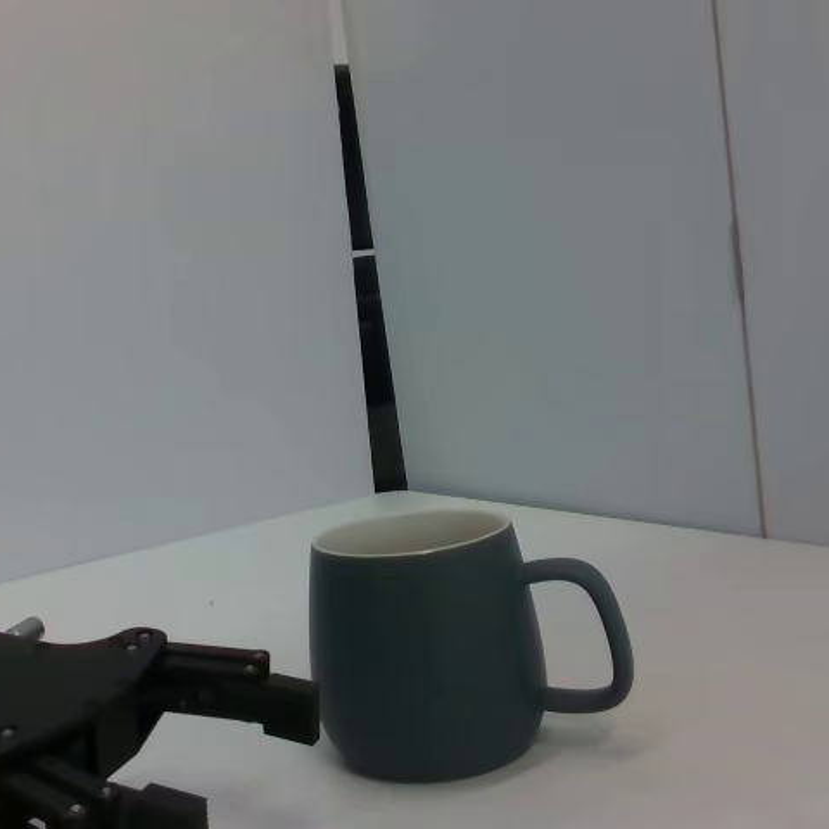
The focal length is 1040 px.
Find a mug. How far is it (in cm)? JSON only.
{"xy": [429, 665], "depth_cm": 40.2}
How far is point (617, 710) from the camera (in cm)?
44.9
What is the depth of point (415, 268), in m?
0.963
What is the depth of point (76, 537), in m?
0.879
